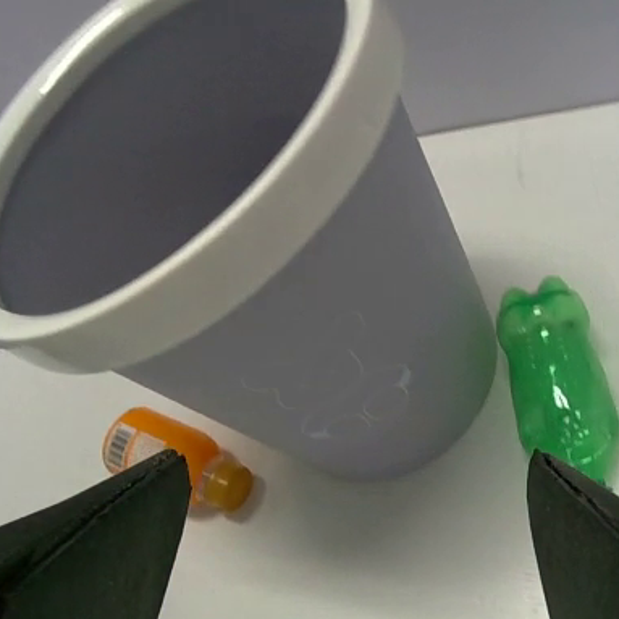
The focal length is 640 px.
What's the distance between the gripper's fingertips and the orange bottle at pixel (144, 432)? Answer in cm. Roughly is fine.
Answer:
around 41cm
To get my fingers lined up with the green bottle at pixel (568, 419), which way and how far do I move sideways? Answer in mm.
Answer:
right by 120mm
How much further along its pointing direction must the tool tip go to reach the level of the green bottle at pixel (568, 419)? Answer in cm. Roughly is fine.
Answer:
around 16cm
